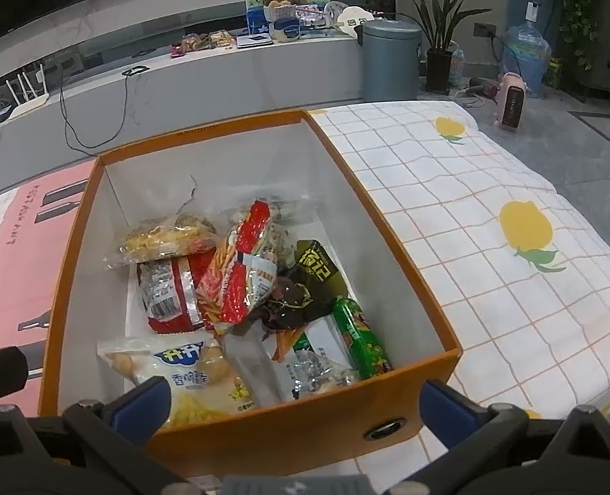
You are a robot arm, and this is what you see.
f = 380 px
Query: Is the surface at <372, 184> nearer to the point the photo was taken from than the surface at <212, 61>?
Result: Yes
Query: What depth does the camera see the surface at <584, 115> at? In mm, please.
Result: Approximately 1724 millimetres
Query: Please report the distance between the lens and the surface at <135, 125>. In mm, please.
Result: Approximately 1447 millimetres
